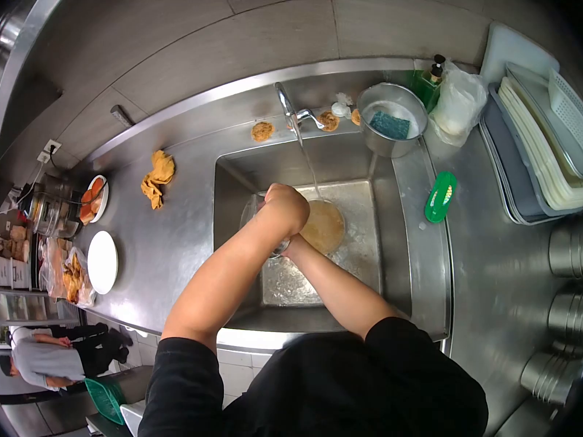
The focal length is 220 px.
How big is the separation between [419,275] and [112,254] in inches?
38.43

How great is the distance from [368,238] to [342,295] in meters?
0.50

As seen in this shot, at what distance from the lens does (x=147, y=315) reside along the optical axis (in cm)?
61.0

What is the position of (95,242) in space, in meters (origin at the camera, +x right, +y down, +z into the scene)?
(-0.791, 0.094, 0.644)

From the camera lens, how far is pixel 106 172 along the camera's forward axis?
783mm

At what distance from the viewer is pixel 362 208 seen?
34.84 inches

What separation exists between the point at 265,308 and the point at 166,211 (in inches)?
22.09

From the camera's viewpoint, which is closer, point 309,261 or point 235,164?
point 309,261

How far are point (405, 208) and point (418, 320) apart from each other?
0.917ft

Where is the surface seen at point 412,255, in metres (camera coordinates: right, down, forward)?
(0.295, 0.087, 0.481)

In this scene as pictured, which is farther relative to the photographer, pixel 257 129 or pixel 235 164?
pixel 235 164

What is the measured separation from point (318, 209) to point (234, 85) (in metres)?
0.49

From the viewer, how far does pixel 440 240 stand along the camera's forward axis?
1.541ft

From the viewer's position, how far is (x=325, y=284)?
0.42 meters

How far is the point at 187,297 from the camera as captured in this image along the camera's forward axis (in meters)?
0.27

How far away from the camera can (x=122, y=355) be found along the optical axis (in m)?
1.56

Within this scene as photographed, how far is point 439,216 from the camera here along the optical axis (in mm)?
450

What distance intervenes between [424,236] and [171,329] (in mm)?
558

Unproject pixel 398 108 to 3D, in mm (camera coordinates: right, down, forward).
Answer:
(297, -302, 511)

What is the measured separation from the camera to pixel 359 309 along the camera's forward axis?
1.240 feet

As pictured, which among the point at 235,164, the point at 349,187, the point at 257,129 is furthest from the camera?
the point at 349,187

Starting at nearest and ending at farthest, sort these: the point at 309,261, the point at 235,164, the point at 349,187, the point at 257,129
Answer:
the point at 309,261 < the point at 257,129 < the point at 235,164 < the point at 349,187

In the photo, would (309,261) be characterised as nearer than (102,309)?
Yes
